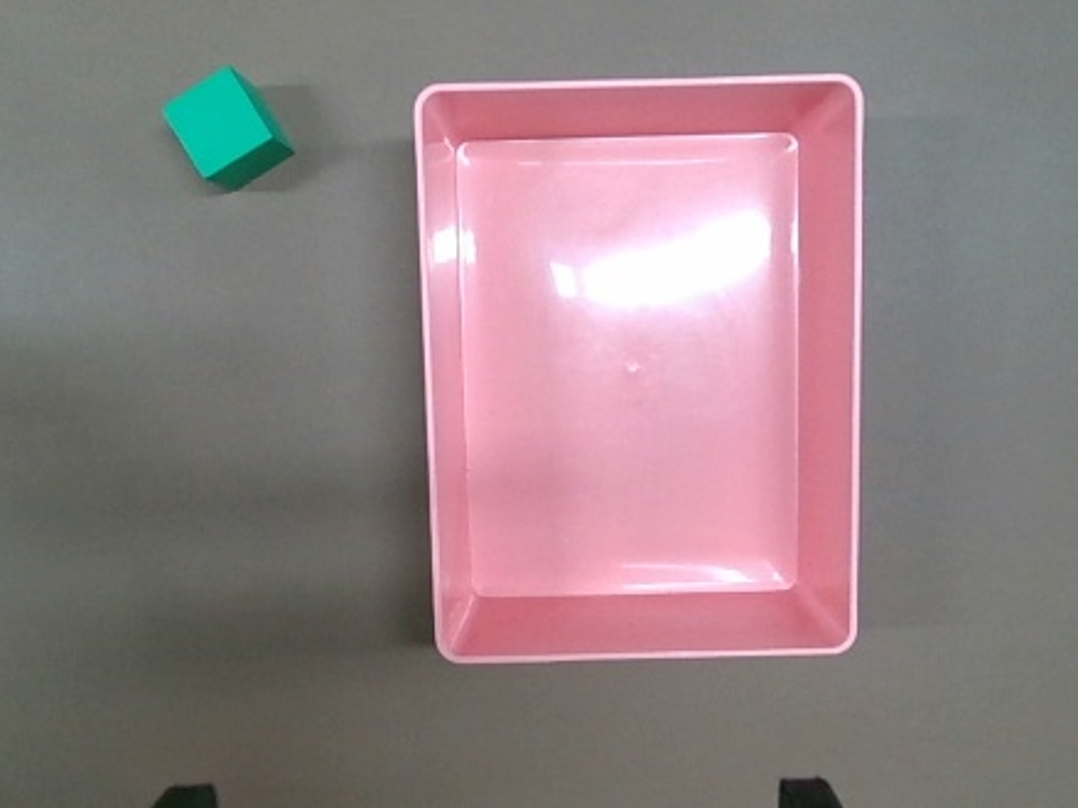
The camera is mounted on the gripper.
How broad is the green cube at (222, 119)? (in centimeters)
Probably around 5.4 cm.
